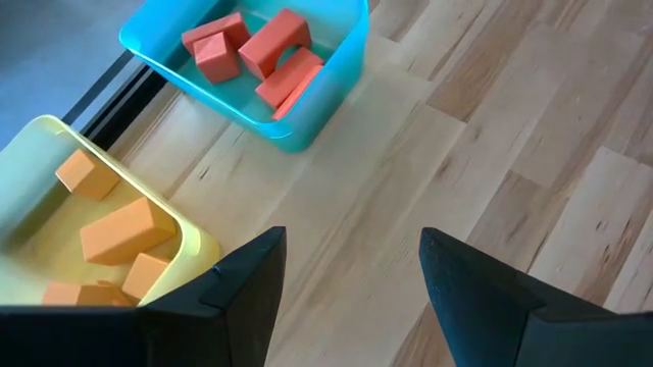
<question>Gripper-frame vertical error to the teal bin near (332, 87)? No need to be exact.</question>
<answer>Up by 4 centimetres.</answer>
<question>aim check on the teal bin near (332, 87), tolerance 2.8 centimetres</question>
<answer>No.</answer>
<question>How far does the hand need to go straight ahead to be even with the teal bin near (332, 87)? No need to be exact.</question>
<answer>~17 centimetres.</answer>
